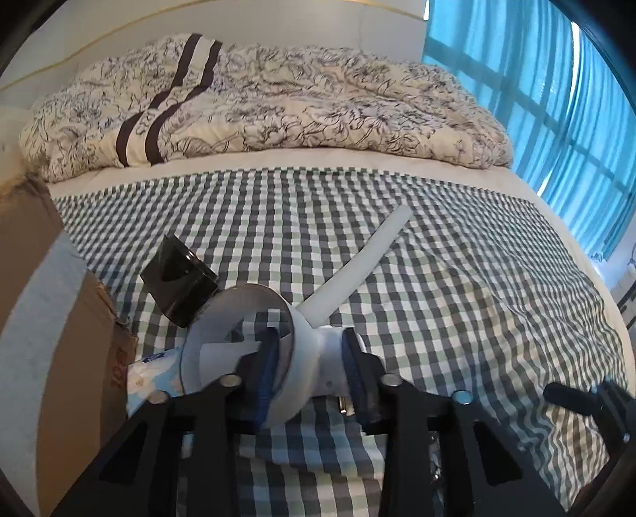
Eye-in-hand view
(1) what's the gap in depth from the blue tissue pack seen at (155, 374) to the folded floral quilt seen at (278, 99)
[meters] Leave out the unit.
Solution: 0.309
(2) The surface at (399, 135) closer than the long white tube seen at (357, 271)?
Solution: No.
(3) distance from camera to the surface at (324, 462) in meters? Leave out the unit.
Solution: 0.108
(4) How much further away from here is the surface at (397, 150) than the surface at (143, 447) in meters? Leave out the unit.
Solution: 0.385
